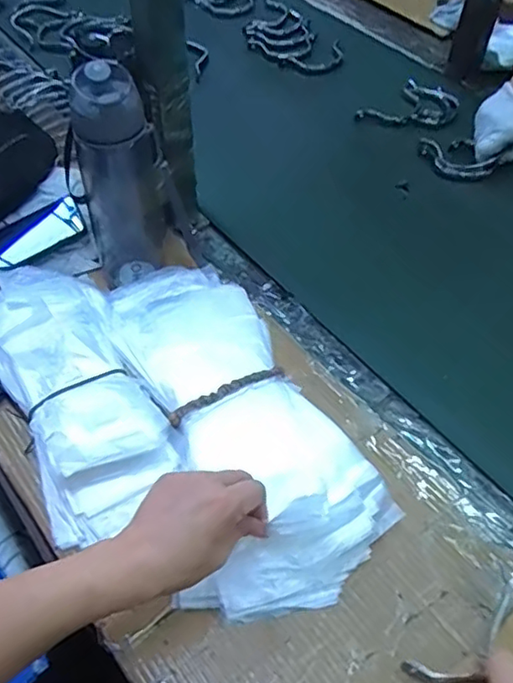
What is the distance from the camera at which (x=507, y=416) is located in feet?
2.17

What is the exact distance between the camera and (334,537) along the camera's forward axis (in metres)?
0.49

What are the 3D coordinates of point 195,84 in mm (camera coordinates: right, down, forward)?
(-95, -395, 963)

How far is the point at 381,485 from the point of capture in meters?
0.53

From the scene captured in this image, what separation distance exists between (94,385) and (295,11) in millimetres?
812

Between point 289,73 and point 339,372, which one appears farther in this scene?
point 289,73

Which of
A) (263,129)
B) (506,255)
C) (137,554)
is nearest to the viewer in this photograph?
(137,554)

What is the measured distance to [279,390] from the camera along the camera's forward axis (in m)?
0.56

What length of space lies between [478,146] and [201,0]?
1.876ft

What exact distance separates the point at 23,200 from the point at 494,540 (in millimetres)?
671

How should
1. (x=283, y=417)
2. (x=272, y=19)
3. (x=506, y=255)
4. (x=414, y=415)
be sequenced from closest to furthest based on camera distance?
(x=283, y=417)
(x=414, y=415)
(x=506, y=255)
(x=272, y=19)

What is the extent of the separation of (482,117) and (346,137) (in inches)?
7.06

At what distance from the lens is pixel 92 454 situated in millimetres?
513

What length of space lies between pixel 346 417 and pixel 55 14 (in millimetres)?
945

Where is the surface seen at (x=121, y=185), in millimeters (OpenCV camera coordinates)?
(-145, -165, 656)

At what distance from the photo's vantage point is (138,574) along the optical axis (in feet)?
1.31

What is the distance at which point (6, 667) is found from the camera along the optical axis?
0.37 meters

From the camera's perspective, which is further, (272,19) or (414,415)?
(272,19)

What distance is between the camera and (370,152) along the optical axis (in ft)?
2.85

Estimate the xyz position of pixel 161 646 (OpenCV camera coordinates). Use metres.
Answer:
(-0.077, 0.246, 0.468)

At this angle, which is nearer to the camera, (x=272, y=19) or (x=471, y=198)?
(x=471, y=198)

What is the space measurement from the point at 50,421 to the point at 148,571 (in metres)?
0.20

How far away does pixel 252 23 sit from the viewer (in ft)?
3.48
